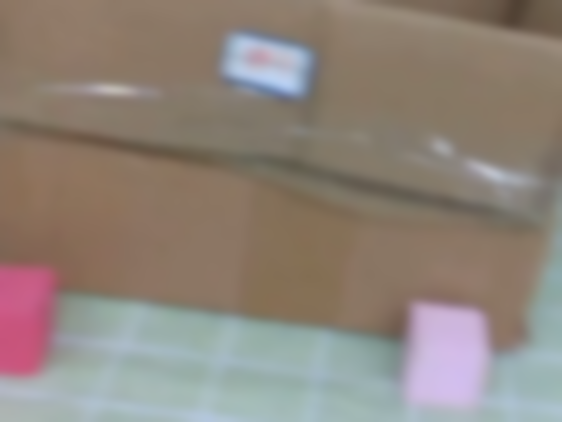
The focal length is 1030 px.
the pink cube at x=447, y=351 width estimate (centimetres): 4.1
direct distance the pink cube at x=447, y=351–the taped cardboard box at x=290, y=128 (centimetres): 13.4
